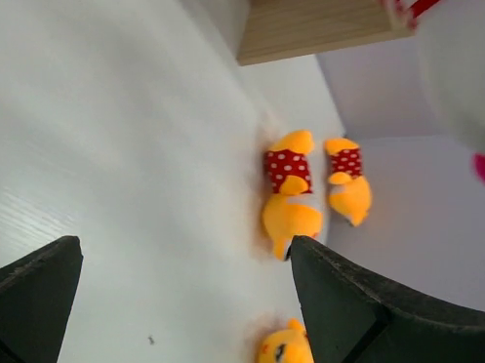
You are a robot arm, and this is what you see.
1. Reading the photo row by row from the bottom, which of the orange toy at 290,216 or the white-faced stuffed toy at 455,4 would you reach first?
the orange toy
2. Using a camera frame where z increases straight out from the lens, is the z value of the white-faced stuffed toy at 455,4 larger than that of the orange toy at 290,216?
no
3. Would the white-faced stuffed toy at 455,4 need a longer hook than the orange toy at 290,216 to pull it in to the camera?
no
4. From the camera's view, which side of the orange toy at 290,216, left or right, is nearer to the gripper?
left
